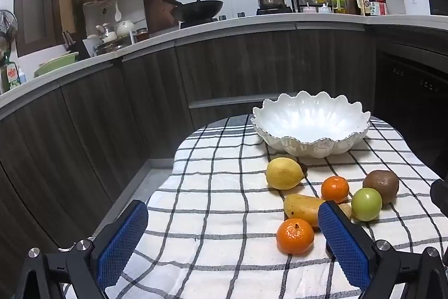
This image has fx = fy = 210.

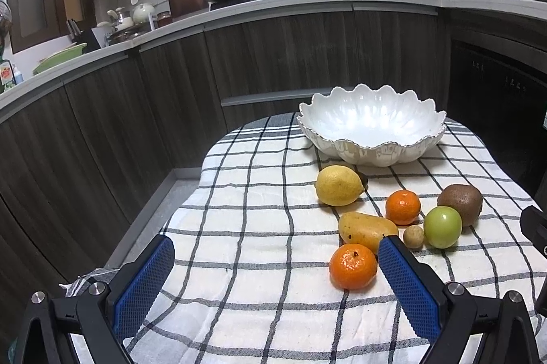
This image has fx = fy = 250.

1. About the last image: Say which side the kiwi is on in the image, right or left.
right
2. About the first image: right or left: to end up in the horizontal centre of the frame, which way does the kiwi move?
left
